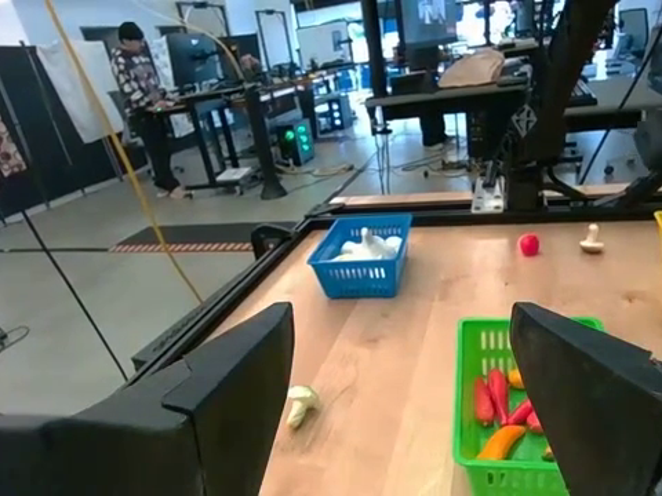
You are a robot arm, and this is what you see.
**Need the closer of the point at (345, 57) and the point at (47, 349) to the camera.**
For the point at (345, 57) versus the point at (47, 349), closer to the camera is the point at (47, 349).

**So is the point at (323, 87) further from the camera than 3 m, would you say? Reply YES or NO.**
YES

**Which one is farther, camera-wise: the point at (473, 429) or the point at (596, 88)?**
Of the point at (473, 429) and the point at (596, 88), the one sitting further away is the point at (596, 88).

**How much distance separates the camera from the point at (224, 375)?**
Relative to the camera, the point at (224, 375) sits at a depth of 0.07 m.

